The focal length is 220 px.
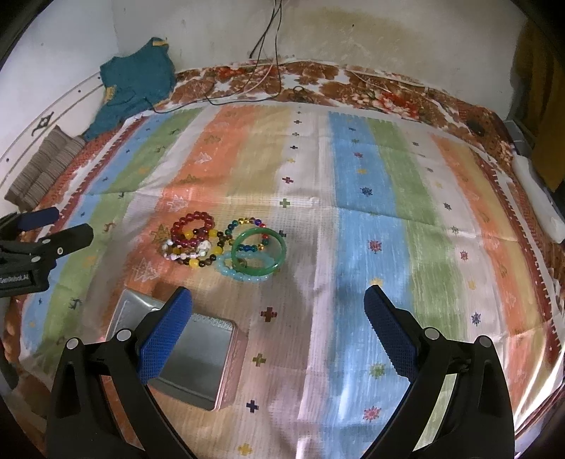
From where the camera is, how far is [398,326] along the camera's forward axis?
0.240 feet

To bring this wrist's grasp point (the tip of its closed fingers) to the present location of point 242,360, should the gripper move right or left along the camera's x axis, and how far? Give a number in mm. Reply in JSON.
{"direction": "left", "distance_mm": 45}

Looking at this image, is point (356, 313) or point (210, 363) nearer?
point (210, 363)

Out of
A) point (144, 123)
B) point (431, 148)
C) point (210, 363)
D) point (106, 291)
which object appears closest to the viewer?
point (210, 363)

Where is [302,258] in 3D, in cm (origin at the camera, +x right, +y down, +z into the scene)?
(2.7, 3.7, 29.0)

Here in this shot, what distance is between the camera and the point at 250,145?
445 millimetres

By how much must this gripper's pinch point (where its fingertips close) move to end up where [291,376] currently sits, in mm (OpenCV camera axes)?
(9, 119, 64)

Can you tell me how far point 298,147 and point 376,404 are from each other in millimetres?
470

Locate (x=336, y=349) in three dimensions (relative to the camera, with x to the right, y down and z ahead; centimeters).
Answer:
(6.3, 13.5, 21.6)

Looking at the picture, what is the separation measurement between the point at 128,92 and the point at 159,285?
88.0 cm

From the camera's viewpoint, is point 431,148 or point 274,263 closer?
point 274,263

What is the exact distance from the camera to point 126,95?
59.9 centimetres

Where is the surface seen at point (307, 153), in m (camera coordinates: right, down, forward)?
(0.052, -0.159, 0.425)

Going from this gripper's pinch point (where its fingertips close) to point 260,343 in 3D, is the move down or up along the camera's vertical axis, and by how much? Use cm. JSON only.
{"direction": "down", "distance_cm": 9.2}

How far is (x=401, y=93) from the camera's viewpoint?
24.15 inches

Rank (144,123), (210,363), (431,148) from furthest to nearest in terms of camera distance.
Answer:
(144,123)
(431,148)
(210,363)

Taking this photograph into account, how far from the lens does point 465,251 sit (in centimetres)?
28.9

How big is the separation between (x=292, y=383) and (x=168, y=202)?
1.124 feet

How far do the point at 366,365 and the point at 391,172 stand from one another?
14.36 inches

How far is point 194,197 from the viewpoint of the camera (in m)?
0.359

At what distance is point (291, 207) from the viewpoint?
337 mm

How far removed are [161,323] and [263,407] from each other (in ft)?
0.590

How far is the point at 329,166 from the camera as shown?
0.401 metres

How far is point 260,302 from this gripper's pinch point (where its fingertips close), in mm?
143

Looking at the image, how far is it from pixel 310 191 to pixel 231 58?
2.828ft

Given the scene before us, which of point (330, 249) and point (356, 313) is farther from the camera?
point (330, 249)

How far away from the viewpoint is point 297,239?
30.7 centimetres
